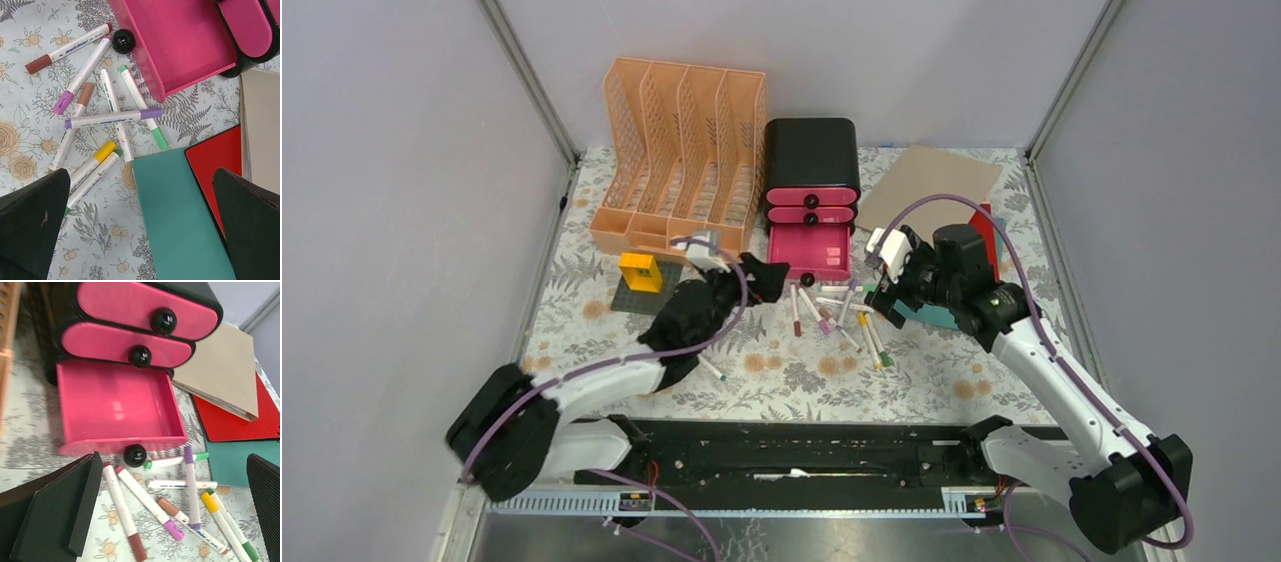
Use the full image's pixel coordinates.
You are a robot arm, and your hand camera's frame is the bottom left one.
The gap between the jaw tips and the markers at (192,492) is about 22 cm.
